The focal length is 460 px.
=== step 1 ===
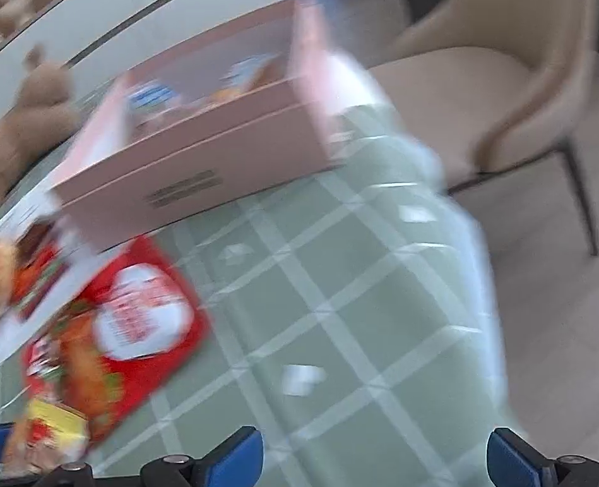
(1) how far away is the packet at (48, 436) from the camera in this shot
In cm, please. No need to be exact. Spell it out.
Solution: eighteen centimetres
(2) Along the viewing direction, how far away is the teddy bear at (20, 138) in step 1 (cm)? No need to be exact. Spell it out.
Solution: fifty-six centimetres
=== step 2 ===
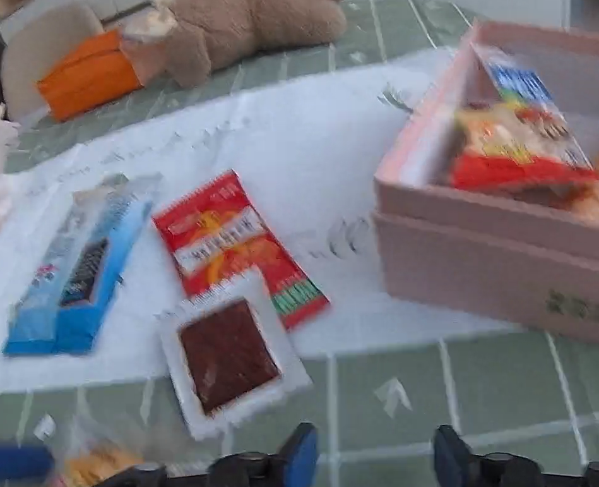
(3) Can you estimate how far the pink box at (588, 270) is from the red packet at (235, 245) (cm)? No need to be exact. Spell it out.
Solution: eighteen centimetres
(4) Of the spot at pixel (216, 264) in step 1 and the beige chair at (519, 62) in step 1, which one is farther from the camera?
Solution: the beige chair at (519, 62) in step 1
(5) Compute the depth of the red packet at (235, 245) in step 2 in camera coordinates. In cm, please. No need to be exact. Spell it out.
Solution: twenty-six centimetres
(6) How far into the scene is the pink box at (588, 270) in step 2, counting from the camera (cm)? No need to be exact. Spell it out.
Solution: fourteen centimetres
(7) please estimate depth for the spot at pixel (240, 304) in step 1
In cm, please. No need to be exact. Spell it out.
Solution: twenty-four centimetres
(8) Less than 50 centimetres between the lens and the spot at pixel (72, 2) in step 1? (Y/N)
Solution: N
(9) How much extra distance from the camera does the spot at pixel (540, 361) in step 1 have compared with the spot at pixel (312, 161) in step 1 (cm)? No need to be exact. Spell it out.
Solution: sixty-one centimetres
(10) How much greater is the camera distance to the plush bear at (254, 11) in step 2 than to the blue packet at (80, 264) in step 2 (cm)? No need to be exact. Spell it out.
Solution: sixteen centimetres
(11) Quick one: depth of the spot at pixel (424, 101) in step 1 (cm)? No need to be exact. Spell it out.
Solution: ninety centimetres
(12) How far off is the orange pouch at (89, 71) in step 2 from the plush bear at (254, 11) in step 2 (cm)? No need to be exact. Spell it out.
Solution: twenty-one centimetres
